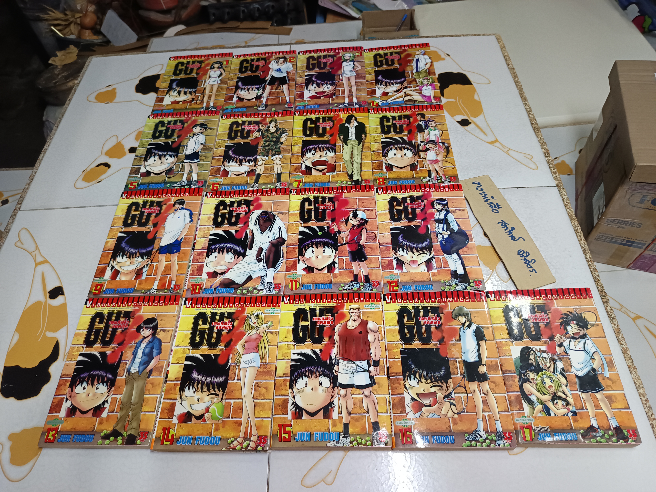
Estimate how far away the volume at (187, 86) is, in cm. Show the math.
Opposite edges: (154, 87), (226, 87)
Actual size ≈ 13.4 cm
Size in the image = 226 - 154 = 72 px
Focal length ≈ 450 px
Depth = focal length × actual size / size in the image = 450 × 13.4 / 72 = 83.8 cm
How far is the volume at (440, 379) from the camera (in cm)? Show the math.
Opposite edges: (448, 291), (448, 447)
Actual size ≈ 18.0 cm
Size in the image = 447 - 291 = 156 px
Depth = focal length × actual size / size in the image = 450 × 18.0 / 156 = 51.9 cm
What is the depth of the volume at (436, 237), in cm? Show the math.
Opposite edges: (379, 246), (476, 246)
Actual size ≈ 13.3 cm
Size in the image = 476 - 379 = 97 px
Depth = focal length × actual size / size in the image = 450 × 13.3 / 97 = 61.7 cm
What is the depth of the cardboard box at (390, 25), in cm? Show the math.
Opposite edges: (360, 33), (419, 30)
Actual size ≈ 17.5 cm
Size in the image = √((419 - 360)² + (33 - 30)²) = 59 px
Depth = focal length × actual size / size in the image = 450 × 17.5 / 59 = 133.5 cm
